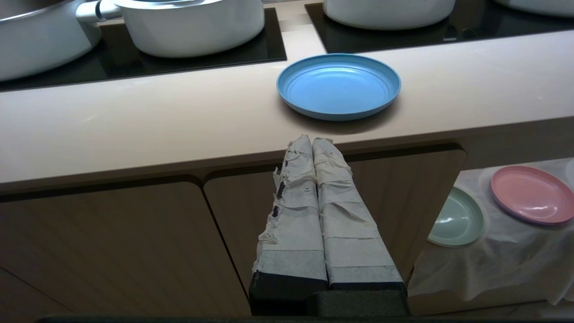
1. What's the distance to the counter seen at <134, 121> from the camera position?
Maybe 47.5 centimeters.
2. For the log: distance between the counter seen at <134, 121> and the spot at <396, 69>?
The distance is about 47.1 centimeters.
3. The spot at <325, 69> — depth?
53.8 centimeters or so.
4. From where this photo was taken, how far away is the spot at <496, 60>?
I'd say 54.1 centimeters.
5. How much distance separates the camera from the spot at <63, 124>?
The spot at <63, 124> sits about 48.5 centimeters away.
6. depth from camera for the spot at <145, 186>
Its depth is about 41.4 centimeters.
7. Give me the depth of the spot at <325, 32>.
It's 68.6 centimeters away.
